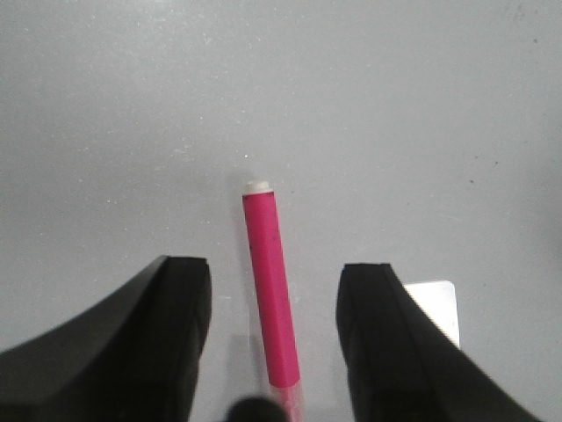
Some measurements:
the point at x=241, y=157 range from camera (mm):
219
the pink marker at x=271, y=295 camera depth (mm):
207
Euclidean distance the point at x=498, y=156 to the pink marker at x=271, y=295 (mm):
141
